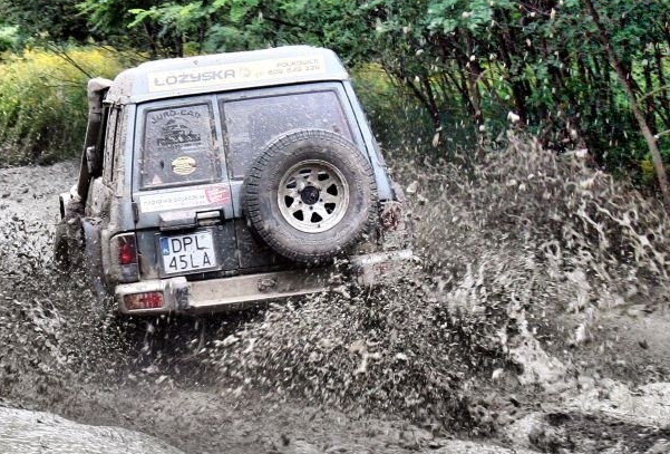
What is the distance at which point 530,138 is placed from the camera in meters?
19.5

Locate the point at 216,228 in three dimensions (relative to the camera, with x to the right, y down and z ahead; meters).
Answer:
(-0.68, 0.01, 13.23)

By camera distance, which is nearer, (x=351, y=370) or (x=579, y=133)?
(x=351, y=370)

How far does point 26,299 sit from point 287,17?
649 cm

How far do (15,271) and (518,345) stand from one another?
668 cm

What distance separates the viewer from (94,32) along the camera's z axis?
1123 inches

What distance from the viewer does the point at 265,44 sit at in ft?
75.1

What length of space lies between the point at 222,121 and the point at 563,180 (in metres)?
5.22

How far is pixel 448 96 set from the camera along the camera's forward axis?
22.6 m

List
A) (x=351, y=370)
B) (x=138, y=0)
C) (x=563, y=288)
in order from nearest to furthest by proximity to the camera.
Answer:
(x=351, y=370), (x=563, y=288), (x=138, y=0)

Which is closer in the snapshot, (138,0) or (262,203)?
(262,203)

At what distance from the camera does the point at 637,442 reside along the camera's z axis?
35.0ft

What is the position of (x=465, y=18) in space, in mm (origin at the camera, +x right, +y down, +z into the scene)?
(1032, -1649, 18243)

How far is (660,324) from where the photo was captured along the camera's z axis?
14988 mm

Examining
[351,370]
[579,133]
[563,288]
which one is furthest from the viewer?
[579,133]

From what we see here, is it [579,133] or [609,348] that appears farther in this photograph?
[579,133]

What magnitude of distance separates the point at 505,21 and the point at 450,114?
3.68m

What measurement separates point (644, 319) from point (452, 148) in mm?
7509

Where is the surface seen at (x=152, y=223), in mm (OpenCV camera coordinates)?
(-1040, -19, 13135)

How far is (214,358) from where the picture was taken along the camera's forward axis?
44.2ft

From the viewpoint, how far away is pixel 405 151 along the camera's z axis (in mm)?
23300

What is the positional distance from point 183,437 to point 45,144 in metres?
18.5

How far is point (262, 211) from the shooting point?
1277 centimetres
